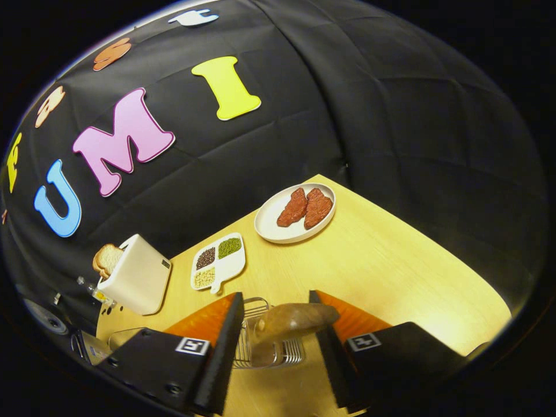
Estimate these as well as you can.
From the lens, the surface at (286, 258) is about 35.0 centimetres away.
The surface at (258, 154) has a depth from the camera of 62.1 centimetres.
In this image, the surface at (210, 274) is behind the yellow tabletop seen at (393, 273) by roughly 14.8 centimetres.
